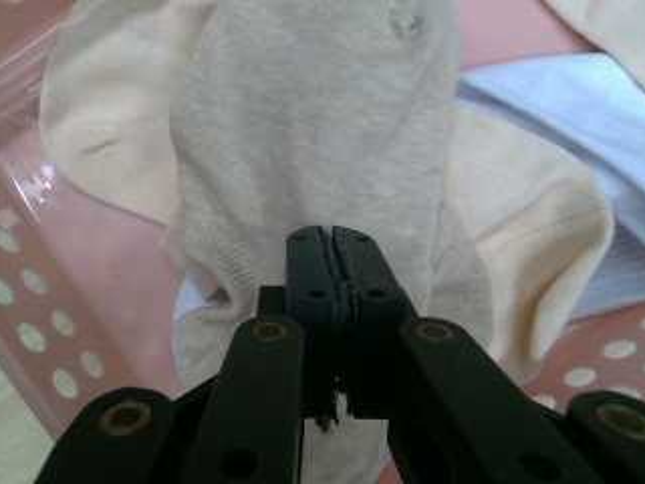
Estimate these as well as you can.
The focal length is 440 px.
1. Distance of the white-blue folded cloth at (x=629, y=172) from camera < 7.4 inches? Answer yes or no.
Yes
2. distance camera the grey-beige sock at (x=317, y=130)
(Unit: inches) A rough figure will do. Just the number.
5
3. Find out if the lighter cream sock at (x=529, y=232) is farther than 2.2 inches from the camera
Answer yes or no.
Yes
4. What depth would a depth sensor at the camera report for the point at (x=119, y=240) in inches? A rough figure will do. Just the number.
6
5. Which is further off, the point at (x=609, y=343) or the point at (x=319, y=63)?
point at (x=609, y=343)
6. Could you estimate how far the point at (x=111, y=71) is from the camera in inches? A rough figure will do. Just the number.
5
